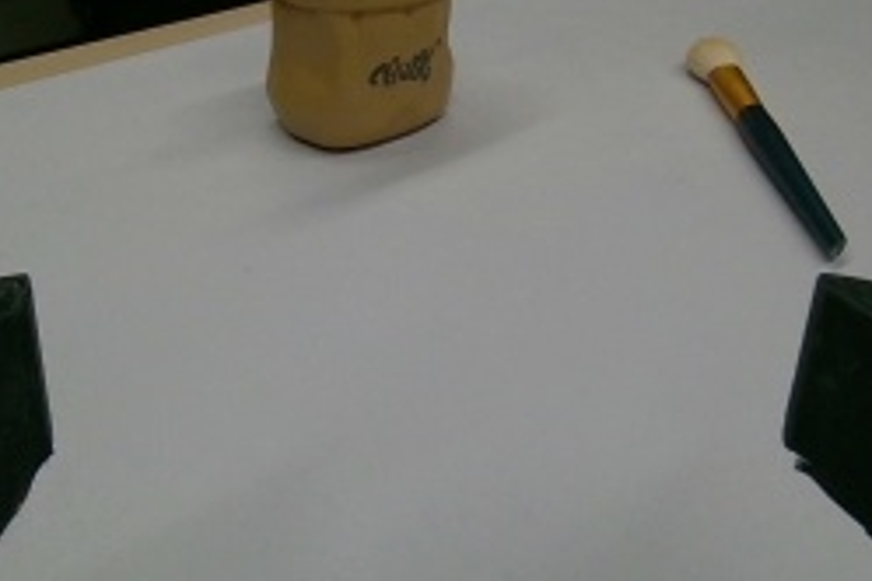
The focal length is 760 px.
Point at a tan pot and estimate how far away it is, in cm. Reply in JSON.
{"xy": [358, 43], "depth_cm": 30.3}
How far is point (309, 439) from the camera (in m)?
0.200
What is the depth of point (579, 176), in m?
0.308
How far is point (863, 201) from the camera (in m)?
0.288
